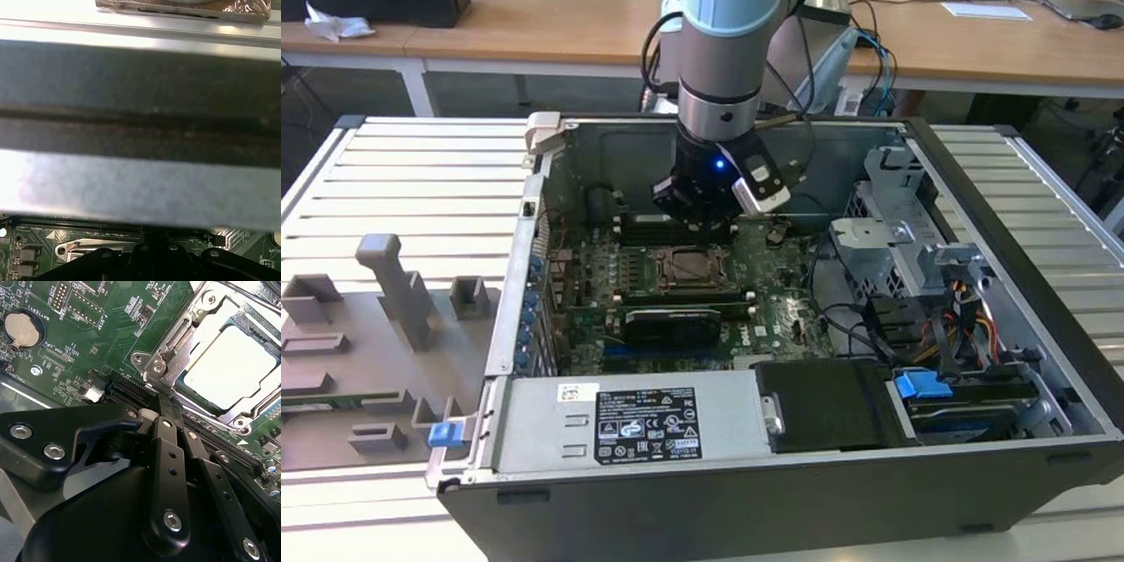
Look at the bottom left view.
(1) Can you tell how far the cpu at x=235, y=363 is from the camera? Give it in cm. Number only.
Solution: 13.2
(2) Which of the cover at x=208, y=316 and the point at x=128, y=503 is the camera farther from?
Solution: cover at x=208, y=316
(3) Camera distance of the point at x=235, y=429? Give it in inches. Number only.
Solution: 6.5
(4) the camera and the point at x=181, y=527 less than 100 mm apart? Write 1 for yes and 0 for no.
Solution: 1
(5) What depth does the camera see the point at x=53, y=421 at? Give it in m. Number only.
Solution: 0.083
